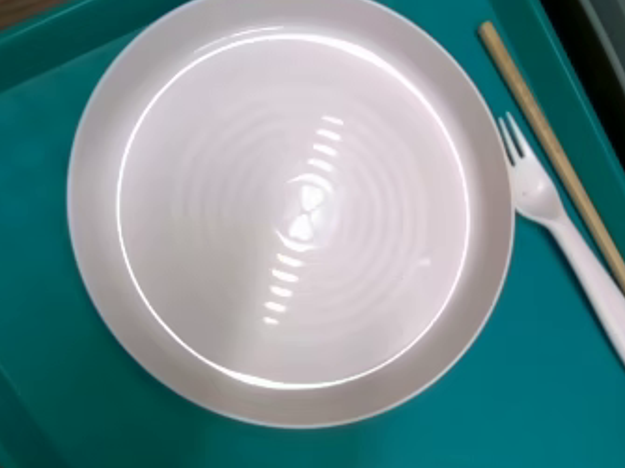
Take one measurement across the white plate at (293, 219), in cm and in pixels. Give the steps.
Actual size: about 18.4 cm
Opposite edges: (69, 205), (510, 205)
Apparent size = 510 - 69 = 441 px
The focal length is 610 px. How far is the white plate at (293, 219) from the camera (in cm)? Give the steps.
Distance = focal length * actual size / apparent size = 610 * 18.4 / 441 = 25.5 cm
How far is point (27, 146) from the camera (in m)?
0.243
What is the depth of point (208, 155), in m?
0.257
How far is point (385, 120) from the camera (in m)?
0.277
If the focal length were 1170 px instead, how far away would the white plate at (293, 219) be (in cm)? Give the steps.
Distance = focal length * actual size / apparent size = 1170 * 18.4 / 441 = 48.8 cm
